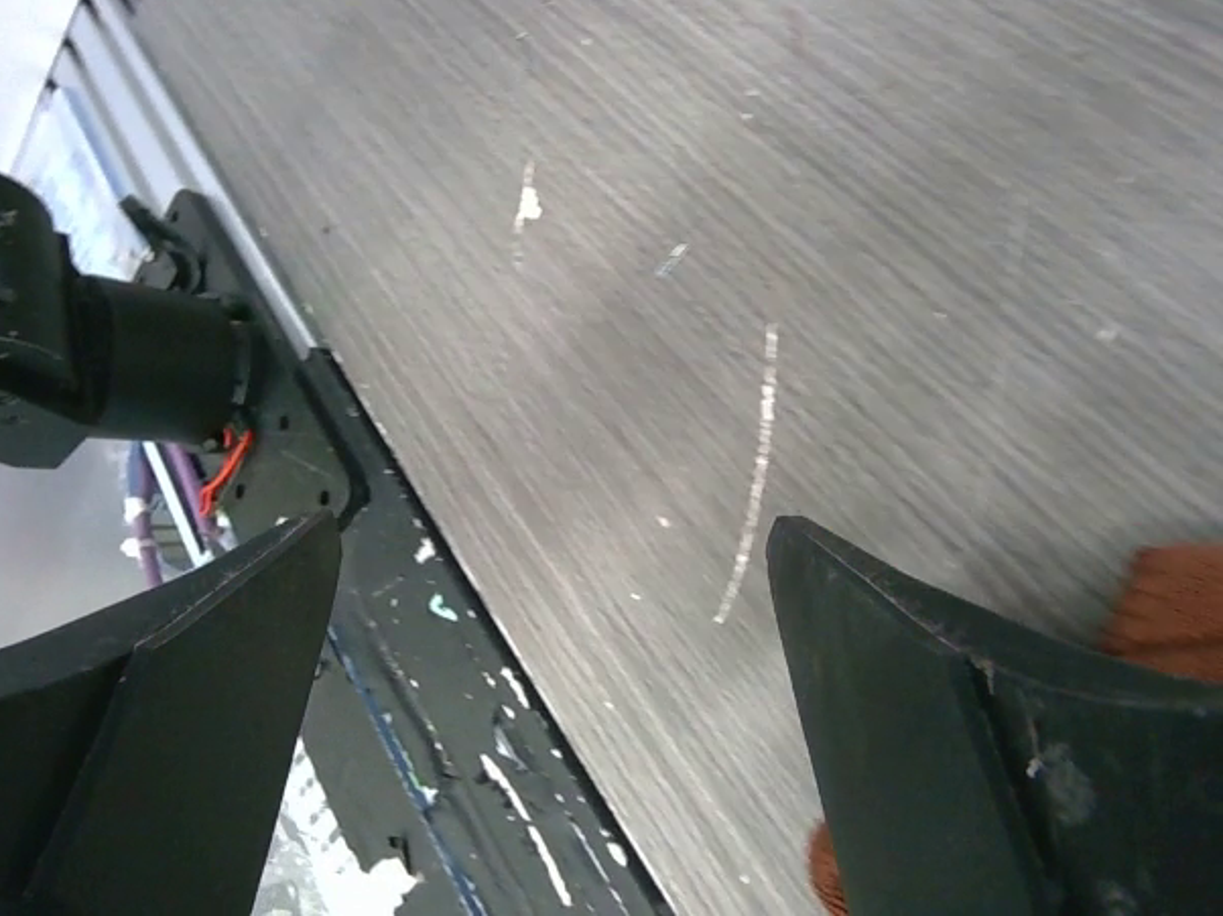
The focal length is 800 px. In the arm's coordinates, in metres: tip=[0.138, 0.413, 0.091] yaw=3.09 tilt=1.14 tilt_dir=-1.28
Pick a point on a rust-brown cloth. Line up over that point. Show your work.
Rust-brown cloth: at (1167, 622)
Where the gripper would land: (729, 540)
Gap right in the picture ≈ 0.091 m
Gap up in the picture ≈ -0.016 m
Picture right, in the arm's axes = (cos(yaw), sin(yaw)) = (cos(3.09), sin(3.09)) = (-0.999, 0.052)
Picture up, in the arm's axes = (-sin(yaw), cos(yaw)) = (-0.052, -0.999)
Move = gap right × picture right + gap up × picture up = 0.091 × (-0.999, 0.052) + (-0.016) × (-0.052, -0.999) = (-0.090, 0.021) m
Goal = tip + move = (0.138, 0.413) + (-0.090, 0.021) = (0.048, 0.434) m
Distance to move = √((-0.090)² + 0.021²) = 0.092 m
Lined up already (within 0.02 m)? 0.092 ≥ 0.02, so no
